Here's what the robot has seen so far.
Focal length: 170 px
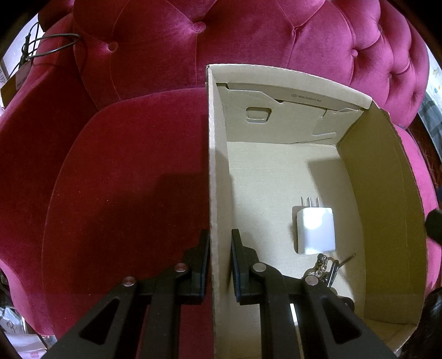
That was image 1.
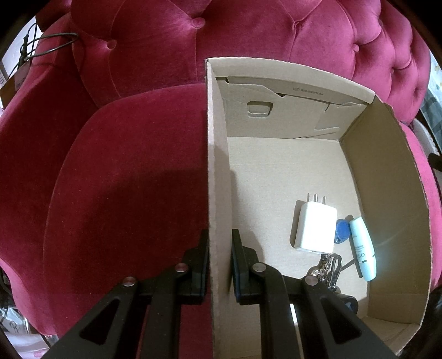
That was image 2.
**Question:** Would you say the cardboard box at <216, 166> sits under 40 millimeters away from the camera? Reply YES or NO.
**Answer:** NO

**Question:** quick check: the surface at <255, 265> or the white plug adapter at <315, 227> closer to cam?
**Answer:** In the depth comparison of the surface at <255, 265> and the white plug adapter at <315, 227>, the closer one is the surface at <255, 265>.

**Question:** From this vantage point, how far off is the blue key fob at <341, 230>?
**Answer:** Along the camera's viewing axis, the blue key fob at <341, 230> is 161 millimeters out.

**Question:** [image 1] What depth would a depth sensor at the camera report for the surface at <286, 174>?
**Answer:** Along the camera's viewing axis, the surface at <286, 174> is 206 millimeters out.

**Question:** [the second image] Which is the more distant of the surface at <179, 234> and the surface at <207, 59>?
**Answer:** Depth comparison of the surface at <179, 234> and the surface at <207, 59>: the farther is the surface at <179, 234>.

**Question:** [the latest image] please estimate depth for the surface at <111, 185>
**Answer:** Measured from the camera, the surface at <111, 185> is 201 millimeters away.

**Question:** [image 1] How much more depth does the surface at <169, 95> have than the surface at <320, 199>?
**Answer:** The range offset of the surface at <169, 95> beyond the surface at <320, 199> is 98 millimeters.

